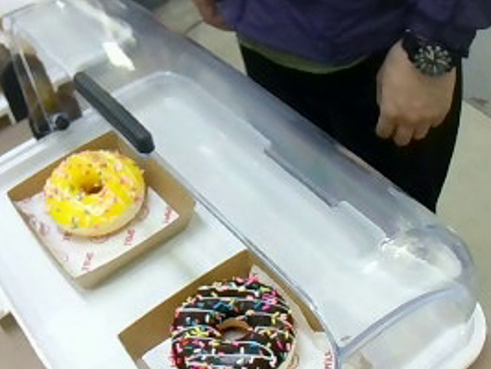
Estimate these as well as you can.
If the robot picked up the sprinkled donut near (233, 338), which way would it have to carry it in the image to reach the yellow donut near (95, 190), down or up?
Up.
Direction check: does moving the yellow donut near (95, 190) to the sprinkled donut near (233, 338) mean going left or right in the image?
Right.
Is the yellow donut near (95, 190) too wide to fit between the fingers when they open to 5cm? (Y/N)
Y.
